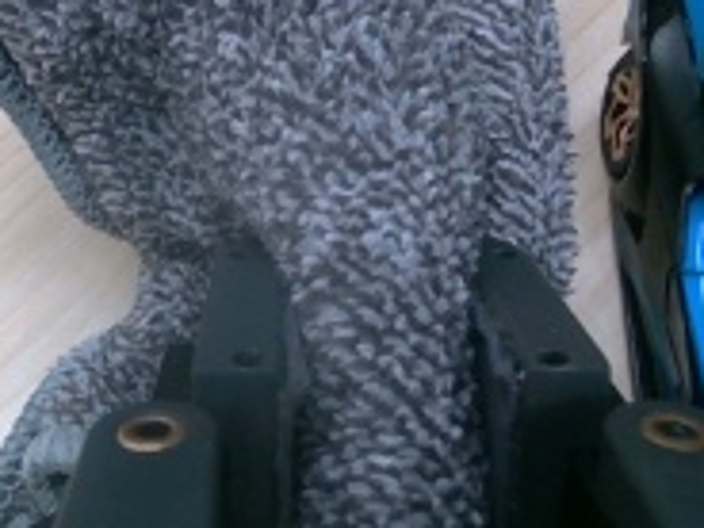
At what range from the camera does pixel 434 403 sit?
0.252 feet

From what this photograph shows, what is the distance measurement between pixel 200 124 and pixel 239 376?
2.9 cm

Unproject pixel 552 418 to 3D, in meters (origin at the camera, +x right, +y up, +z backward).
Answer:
(0.017, -0.013, -0.071)

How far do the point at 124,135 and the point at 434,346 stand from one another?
41mm

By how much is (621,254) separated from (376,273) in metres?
0.084

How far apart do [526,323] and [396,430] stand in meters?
0.015

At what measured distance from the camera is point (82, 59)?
8.5cm

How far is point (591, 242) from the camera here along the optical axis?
0.154 m

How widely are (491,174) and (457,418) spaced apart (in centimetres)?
2.8

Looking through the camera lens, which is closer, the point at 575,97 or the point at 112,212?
the point at 112,212

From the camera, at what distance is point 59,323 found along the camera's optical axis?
0.142 m

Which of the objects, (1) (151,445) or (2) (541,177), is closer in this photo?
(1) (151,445)

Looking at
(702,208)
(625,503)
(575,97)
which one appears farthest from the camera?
(575,97)

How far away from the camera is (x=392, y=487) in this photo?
74 millimetres

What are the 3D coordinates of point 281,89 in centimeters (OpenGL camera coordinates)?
(-0.7, 1.7, -8.1)

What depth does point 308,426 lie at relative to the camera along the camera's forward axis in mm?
76

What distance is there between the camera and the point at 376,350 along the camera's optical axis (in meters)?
0.077

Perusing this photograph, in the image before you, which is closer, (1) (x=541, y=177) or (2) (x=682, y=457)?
(2) (x=682, y=457)

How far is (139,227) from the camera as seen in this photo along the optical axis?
0.316ft

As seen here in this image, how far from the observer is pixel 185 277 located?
9.8 centimetres

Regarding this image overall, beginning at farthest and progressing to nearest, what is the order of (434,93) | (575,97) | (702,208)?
(575,97) > (702,208) > (434,93)

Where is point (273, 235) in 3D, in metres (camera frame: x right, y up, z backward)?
(-0.008, 0.003, -0.081)
